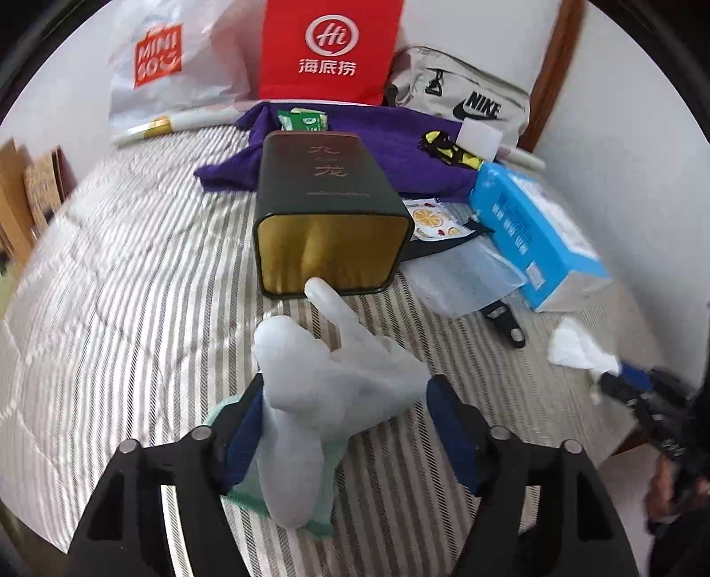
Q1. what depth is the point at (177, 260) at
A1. 164 millimetres

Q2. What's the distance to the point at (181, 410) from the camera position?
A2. 113 millimetres

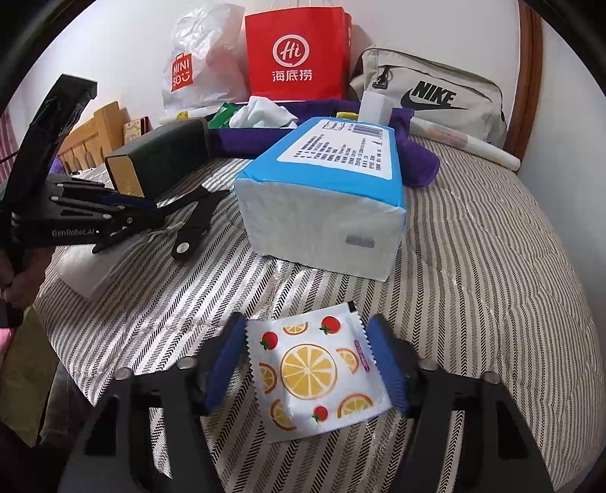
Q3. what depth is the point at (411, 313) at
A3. 125 millimetres

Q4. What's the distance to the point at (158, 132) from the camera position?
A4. 203 millimetres

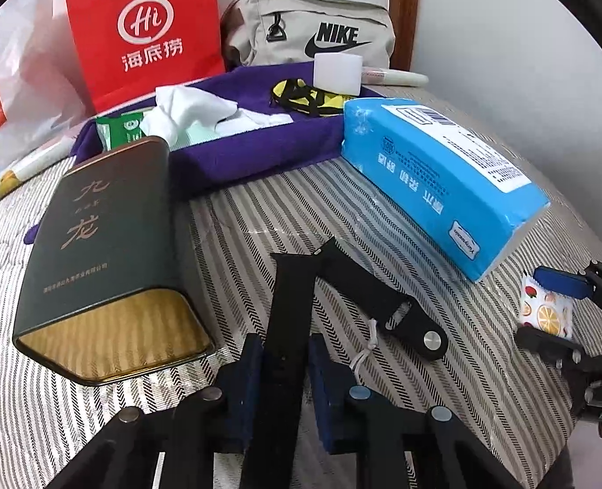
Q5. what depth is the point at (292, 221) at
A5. 178 millimetres

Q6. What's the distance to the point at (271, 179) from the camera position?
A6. 209 millimetres

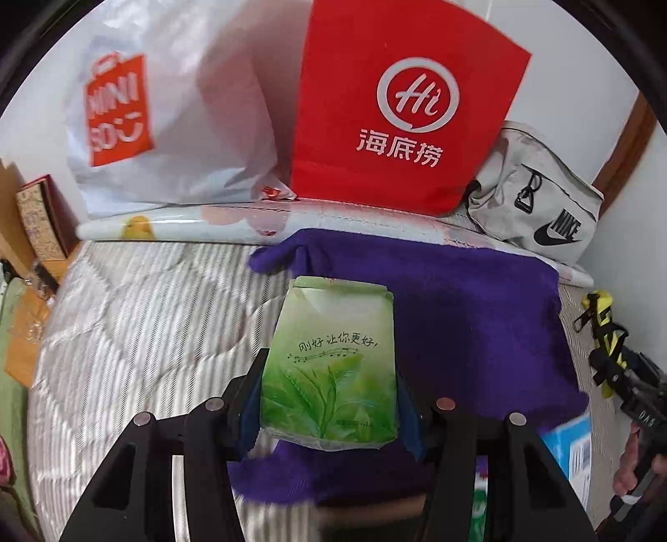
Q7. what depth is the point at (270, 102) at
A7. 217 millimetres

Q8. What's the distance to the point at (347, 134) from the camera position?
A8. 227 millimetres

